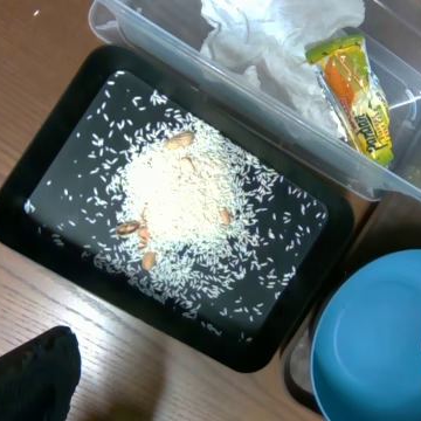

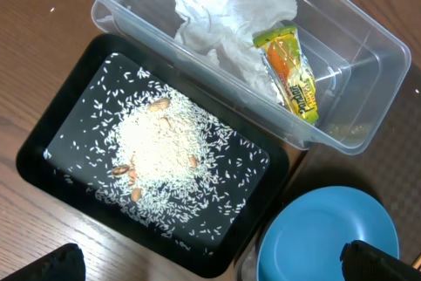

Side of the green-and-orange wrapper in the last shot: right.
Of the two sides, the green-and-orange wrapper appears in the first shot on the right.
